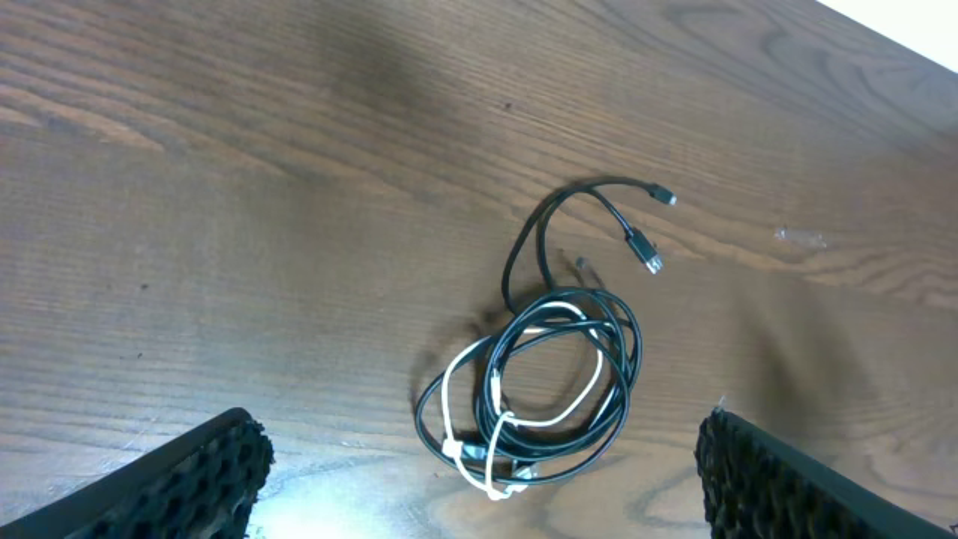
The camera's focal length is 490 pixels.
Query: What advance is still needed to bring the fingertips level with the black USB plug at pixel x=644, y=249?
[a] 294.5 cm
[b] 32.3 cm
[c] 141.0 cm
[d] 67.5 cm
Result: b
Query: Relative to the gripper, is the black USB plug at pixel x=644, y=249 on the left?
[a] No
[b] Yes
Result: a
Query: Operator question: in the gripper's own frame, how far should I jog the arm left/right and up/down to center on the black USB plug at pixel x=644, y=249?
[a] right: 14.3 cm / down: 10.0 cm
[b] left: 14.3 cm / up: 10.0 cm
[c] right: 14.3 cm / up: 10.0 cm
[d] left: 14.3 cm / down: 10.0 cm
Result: a
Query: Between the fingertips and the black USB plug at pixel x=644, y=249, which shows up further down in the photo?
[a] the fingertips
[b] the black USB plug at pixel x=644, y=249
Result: a
